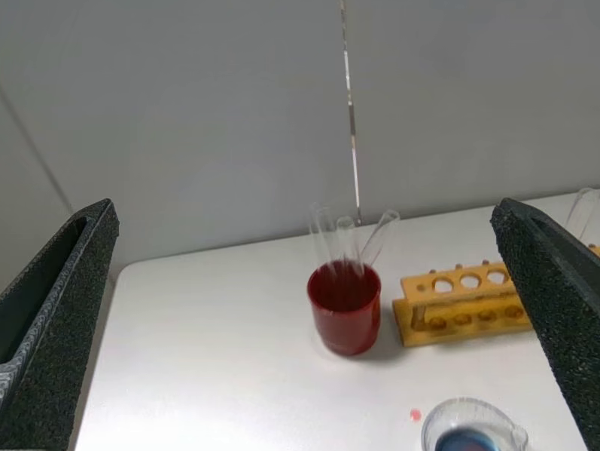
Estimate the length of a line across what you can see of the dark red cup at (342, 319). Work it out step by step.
True span ≈ 10.8 cm
Edge pixels: (342, 354), (344, 262)
Span in pixels = √((344 − 342)² + (354 − 262)²) = 92 px
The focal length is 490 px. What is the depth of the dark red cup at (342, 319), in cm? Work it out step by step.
Depth = focal length × true span / span in pixels = 490 × 10.8 / 92 = 57.5 cm
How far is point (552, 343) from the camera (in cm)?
9.8
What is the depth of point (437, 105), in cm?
61.0
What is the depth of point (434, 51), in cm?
56.5
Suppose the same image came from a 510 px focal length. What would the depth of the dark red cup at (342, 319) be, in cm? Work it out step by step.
Depth = focal length × true span / span in pixels = 510 × 10.8 / 92 = 59.9 cm
